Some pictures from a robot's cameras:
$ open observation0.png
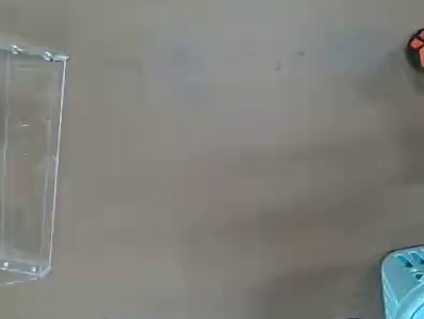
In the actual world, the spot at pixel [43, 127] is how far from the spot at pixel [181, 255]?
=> 260mm
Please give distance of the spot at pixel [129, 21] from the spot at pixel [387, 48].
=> 334mm
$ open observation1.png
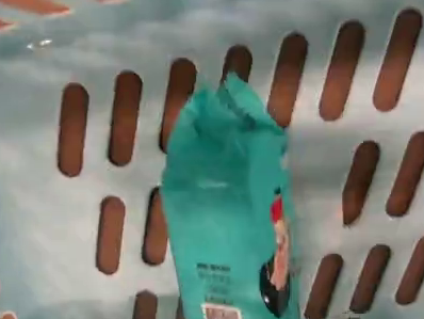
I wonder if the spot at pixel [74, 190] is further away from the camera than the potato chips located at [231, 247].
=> yes
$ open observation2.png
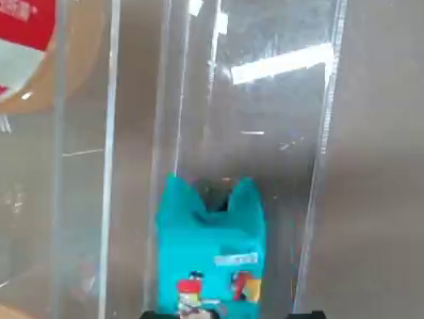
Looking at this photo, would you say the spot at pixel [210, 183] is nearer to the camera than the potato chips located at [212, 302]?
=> no
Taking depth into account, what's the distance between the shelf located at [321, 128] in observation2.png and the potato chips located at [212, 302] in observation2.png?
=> 97mm
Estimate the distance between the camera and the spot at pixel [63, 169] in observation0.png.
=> 602mm
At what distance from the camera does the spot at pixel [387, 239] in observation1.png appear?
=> 170mm
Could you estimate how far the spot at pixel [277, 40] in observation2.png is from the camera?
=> 200mm
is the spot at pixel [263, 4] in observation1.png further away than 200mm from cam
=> no
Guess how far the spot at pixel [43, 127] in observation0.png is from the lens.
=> 594mm
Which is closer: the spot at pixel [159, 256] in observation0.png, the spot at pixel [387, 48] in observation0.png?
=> the spot at pixel [387, 48] in observation0.png
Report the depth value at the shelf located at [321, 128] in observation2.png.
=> 199mm
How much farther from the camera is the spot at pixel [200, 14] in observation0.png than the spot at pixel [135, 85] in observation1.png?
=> 383mm
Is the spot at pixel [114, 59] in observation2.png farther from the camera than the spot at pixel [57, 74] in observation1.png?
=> yes
